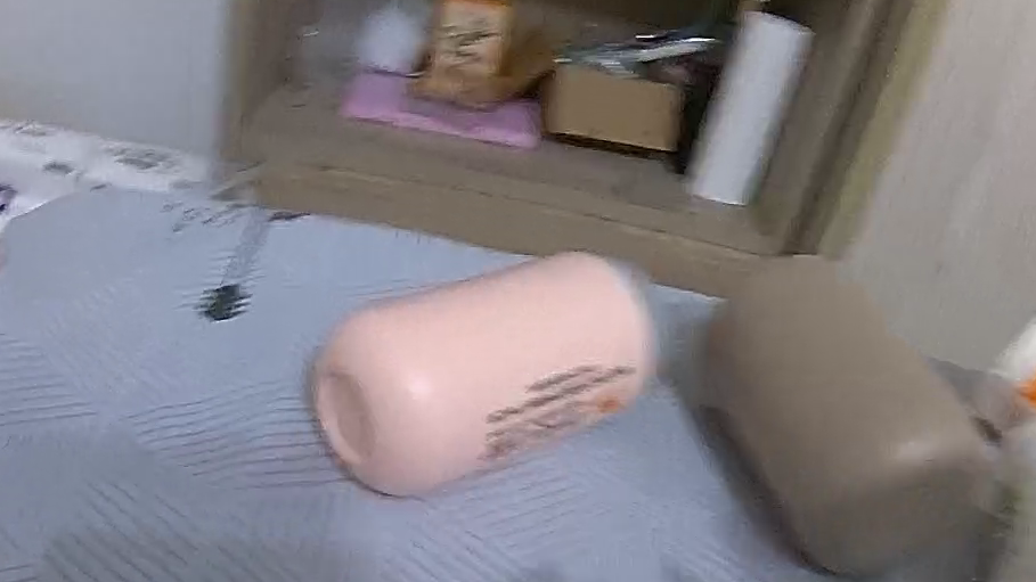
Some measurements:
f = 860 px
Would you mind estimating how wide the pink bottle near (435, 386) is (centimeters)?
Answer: 5.6cm
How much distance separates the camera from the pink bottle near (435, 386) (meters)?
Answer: 0.243m
